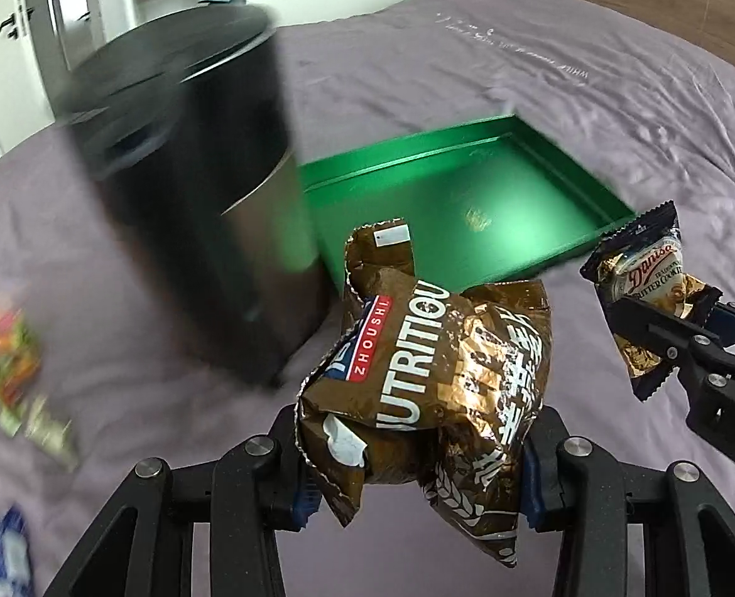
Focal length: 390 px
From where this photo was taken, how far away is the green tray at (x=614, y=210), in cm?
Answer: About 34.1 centimeters.
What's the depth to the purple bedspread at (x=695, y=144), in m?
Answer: About 0.404 meters.
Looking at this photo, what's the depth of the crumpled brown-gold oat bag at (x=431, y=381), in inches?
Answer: About 3.0 inches.
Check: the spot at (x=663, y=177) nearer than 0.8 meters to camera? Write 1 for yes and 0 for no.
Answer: 1
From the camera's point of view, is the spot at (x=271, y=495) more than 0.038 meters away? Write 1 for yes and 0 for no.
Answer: 1
